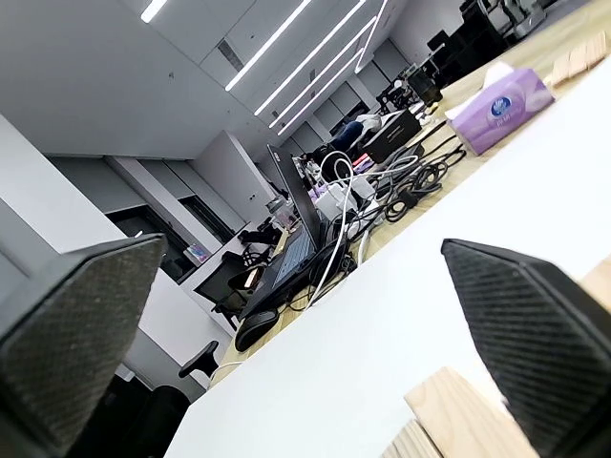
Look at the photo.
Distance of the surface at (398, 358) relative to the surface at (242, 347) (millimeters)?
Around 443 millimeters, point to point.
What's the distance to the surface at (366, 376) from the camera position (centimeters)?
Roughly 26.8 centimeters from the viewpoint.
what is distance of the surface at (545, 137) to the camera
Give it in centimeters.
Depth: 35.4 centimeters.
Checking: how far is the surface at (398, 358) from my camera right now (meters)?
The depth is 0.255 meters.
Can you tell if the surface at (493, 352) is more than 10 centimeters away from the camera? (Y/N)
N
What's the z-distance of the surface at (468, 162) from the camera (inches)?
19.9 inches, roughly.
